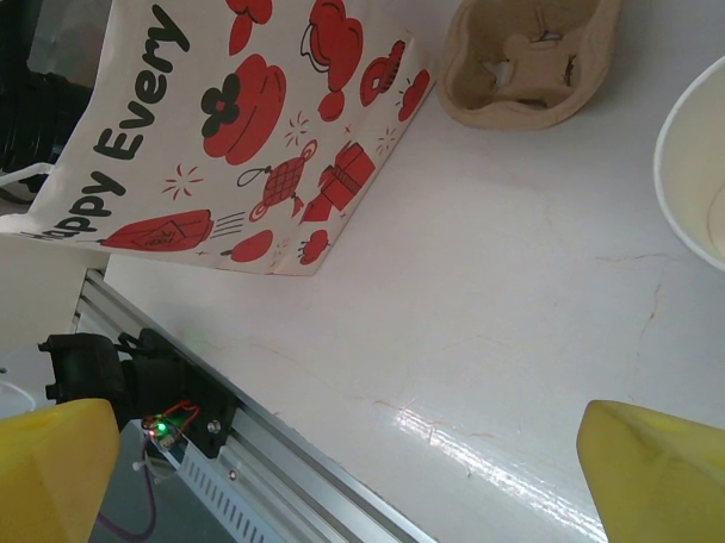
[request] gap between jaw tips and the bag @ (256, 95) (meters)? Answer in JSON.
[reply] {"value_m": 0.217}
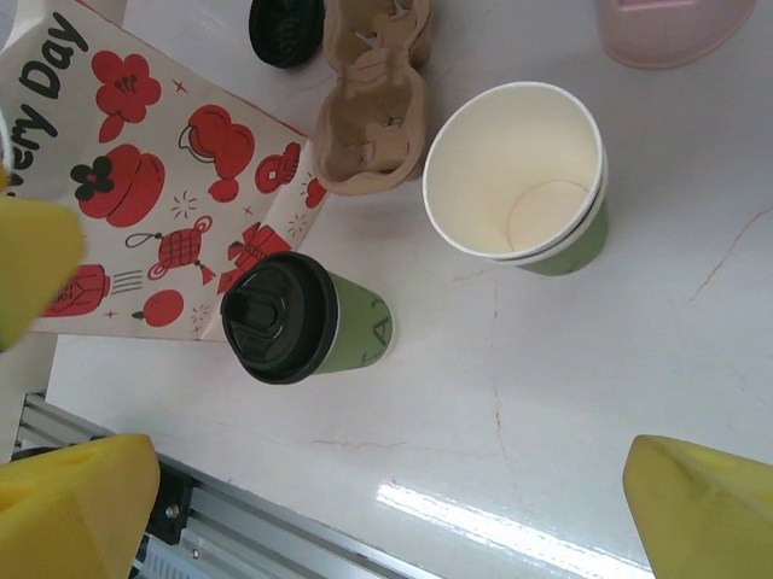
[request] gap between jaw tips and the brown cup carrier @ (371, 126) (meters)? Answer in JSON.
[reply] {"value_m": 0.382}
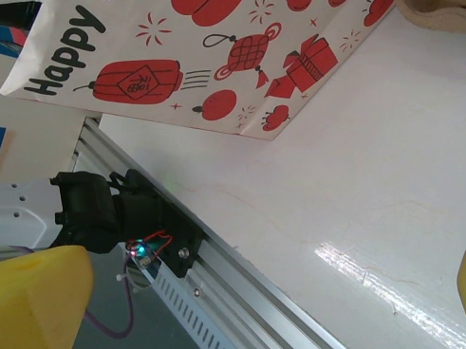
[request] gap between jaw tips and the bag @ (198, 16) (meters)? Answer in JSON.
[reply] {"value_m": 0.197}
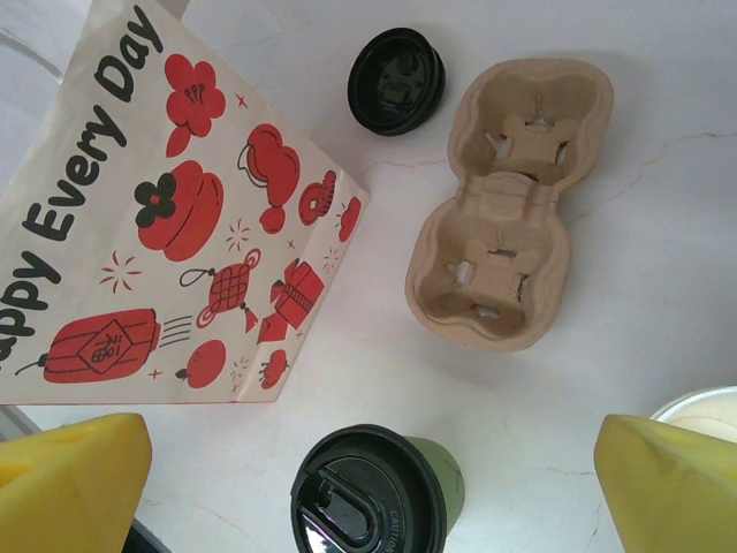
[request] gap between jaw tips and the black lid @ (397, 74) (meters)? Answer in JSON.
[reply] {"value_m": 0.392}
